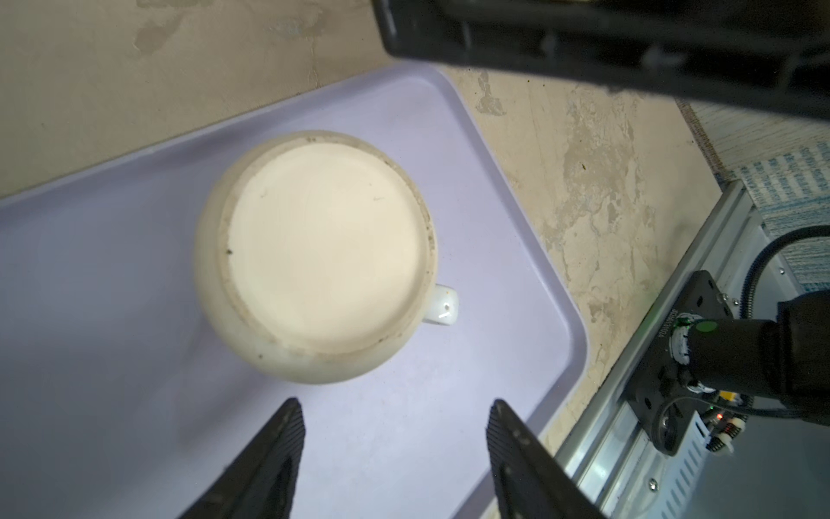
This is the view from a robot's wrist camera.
(1) How wide is the mug, so I know how far to open the claw?
Solution: 76 mm
(2) Which is more close to camera, the lilac tray or the mug?
Solution: The mug
(3) Report the point-to-point distance between the lilac tray near [131, 404] and the mug near [315, 249].
Solution: 131 mm
